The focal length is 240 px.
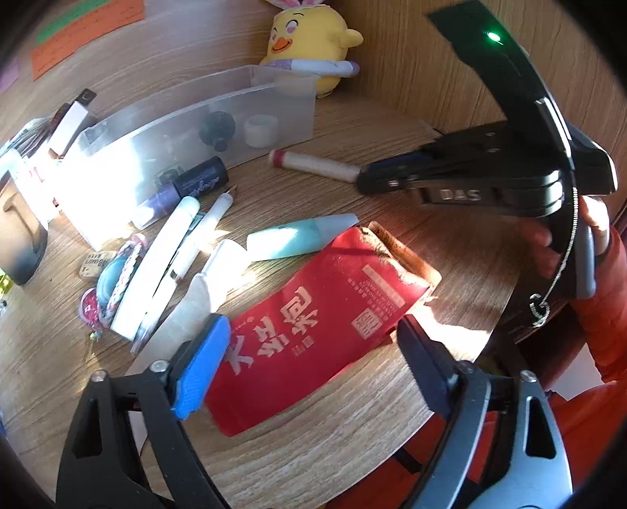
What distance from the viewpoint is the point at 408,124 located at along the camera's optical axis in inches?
11.63

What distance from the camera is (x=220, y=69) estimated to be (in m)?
0.312

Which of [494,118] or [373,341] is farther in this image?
[494,118]

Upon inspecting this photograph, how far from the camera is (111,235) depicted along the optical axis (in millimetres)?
161

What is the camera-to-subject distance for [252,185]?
19.7cm

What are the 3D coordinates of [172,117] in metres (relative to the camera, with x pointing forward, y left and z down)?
(0.136, 0.105, -0.102)

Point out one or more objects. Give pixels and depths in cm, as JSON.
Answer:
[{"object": "red packet", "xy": [313, 325], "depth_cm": 11.1}]

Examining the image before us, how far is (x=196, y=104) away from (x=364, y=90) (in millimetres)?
326

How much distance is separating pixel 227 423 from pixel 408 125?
379 mm

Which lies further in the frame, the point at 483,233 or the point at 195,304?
the point at 483,233

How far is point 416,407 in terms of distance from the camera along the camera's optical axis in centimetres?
9.6

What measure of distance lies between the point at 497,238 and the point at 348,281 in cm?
15.5

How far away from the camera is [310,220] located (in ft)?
0.502

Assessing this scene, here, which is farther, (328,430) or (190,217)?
(190,217)

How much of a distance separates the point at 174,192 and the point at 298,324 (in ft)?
0.463

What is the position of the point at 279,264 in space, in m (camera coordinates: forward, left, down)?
(0.149, 0.021, 0.007)

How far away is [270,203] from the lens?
0.183m

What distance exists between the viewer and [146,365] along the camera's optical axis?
97mm
